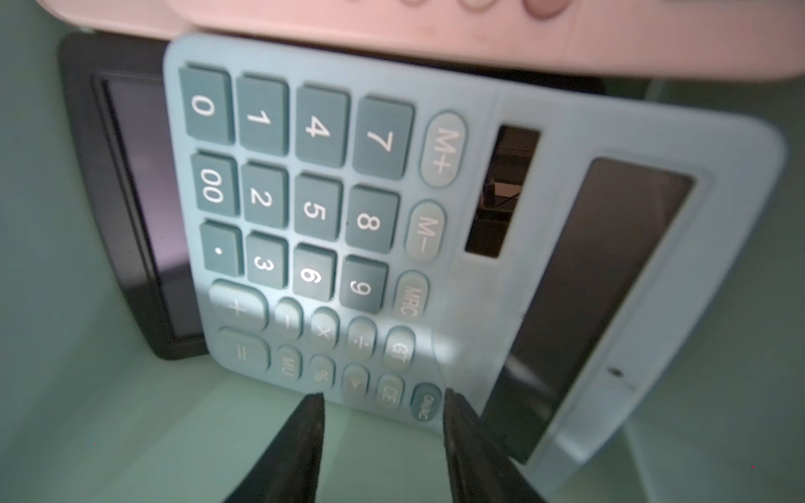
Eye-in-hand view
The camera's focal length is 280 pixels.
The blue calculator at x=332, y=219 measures 14.4 centimetres across.
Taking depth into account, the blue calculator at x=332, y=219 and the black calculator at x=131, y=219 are 7.9 centimetres apart.
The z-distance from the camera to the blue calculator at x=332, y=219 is 8.4 centimetres.
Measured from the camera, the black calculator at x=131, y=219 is 10.2 centimetres away.
